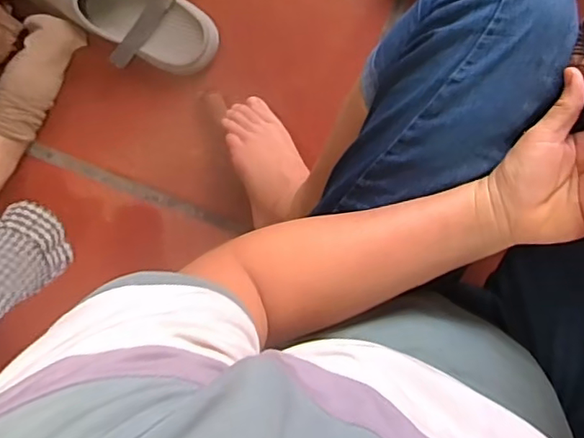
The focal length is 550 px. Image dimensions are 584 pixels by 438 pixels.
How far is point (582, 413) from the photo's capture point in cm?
40.9

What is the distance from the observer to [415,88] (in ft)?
1.308

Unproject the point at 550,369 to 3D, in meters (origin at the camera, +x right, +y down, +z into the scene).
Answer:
(0.207, 0.122, 0.427)

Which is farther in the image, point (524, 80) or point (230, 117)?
point (230, 117)

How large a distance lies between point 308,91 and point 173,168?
0.641 feet

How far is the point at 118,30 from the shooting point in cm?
67.6

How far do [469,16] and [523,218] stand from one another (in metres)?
0.152

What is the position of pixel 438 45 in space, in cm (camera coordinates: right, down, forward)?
(10.8, -12.8, 38.1)

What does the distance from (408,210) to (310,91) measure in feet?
1.075

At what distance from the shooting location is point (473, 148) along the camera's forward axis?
15.39 inches

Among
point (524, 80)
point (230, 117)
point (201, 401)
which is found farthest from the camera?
point (230, 117)

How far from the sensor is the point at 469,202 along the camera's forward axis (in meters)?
0.379

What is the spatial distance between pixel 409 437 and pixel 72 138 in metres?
0.600

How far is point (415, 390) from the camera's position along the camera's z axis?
1.034ft

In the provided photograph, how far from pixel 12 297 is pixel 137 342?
36.8cm

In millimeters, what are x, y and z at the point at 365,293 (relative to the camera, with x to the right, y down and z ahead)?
(54, 52, 397)

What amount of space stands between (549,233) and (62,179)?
0.595 m

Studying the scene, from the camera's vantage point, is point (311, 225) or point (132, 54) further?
point (132, 54)

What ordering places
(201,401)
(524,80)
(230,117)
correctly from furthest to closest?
1. (230,117)
2. (524,80)
3. (201,401)

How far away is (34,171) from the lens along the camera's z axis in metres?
0.738

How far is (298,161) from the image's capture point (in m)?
0.653

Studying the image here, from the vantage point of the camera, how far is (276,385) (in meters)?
0.257

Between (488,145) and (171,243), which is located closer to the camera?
(488,145)
